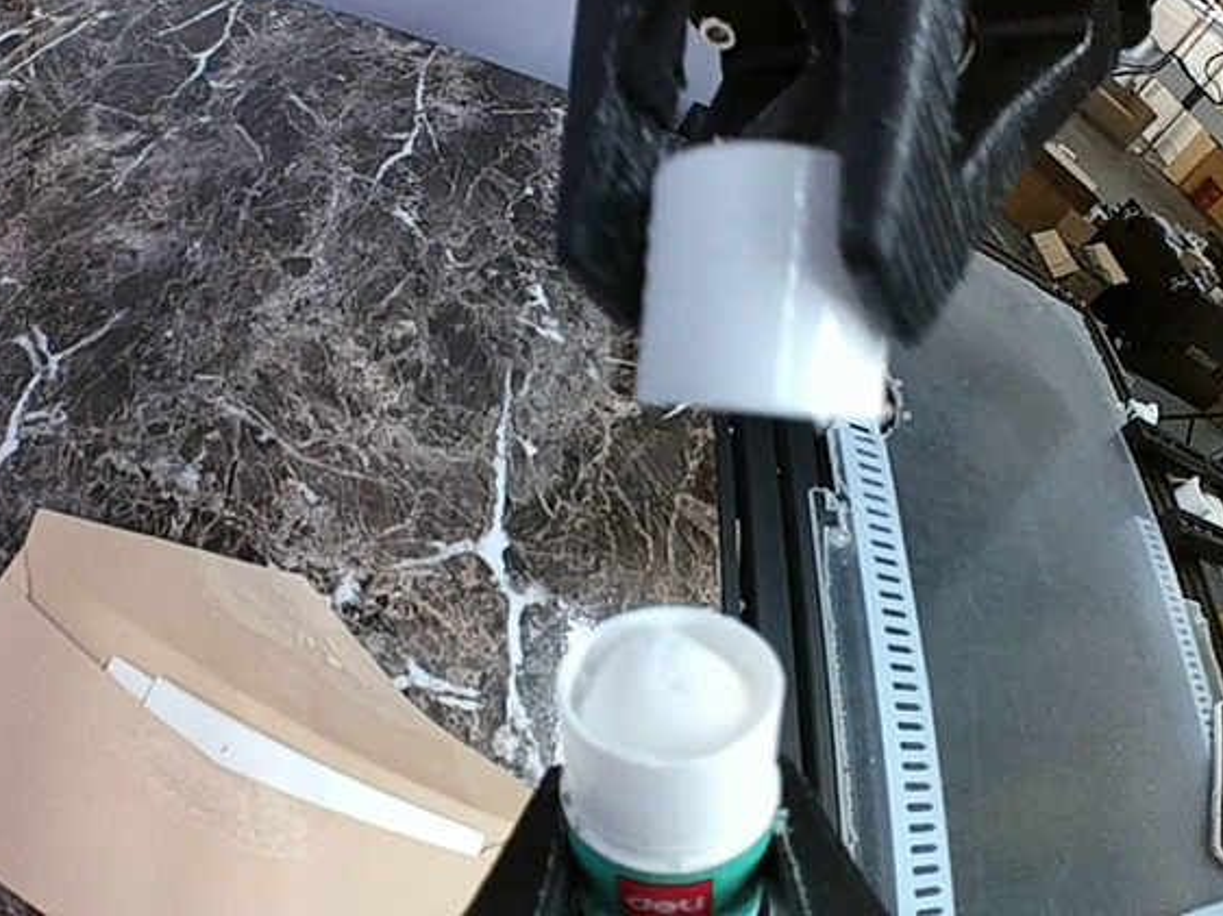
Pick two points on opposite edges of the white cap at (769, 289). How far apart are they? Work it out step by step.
Real size ≈ 2.2 cm
Edges: (760, 414), (780, 143)
Size in the image = sqrt((780 - 760)^2 + (414 - 143)^2) = 272 px
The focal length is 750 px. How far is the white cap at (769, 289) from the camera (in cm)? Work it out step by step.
Distance from the camera = focal length * real size / size in the image = 750 * 2.2 / 272 = 6.1 cm
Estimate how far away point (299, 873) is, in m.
0.194
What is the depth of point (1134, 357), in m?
2.970
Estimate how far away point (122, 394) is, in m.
0.265
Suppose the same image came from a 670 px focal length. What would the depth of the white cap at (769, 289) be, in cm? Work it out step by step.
Distance from the camera = focal length * real size / size in the image = 670 * 2.2 / 272 = 5.4 cm
